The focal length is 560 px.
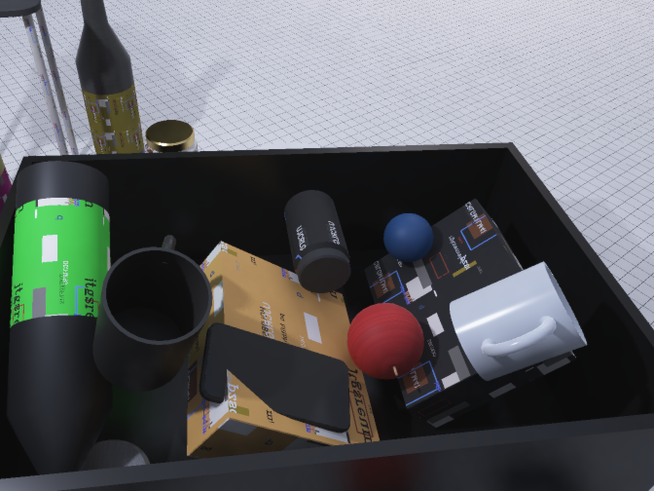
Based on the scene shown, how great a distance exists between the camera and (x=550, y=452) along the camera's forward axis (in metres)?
0.443

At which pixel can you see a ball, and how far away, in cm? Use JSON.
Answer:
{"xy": [408, 237], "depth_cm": 63.0}

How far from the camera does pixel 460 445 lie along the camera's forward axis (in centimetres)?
41.5

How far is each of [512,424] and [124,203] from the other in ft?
1.705

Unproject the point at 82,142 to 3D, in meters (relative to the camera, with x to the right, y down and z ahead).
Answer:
(-0.426, -0.179, 0.957)

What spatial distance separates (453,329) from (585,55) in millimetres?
1109

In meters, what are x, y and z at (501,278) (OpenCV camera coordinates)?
(0.179, 0.034, 0.587)

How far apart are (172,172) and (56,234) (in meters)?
0.188

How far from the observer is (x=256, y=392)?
470mm

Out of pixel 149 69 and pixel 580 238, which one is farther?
pixel 149 69

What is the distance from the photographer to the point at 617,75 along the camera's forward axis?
4.376 ft

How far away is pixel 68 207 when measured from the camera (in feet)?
1.709

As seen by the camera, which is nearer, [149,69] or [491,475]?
[491,475]

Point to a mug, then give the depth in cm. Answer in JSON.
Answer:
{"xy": [150, 311], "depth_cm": 52.5}

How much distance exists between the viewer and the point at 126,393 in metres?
0.606

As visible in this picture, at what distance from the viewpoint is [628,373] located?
1.756 feet

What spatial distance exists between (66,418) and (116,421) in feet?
0.418

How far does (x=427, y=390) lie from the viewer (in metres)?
0.570
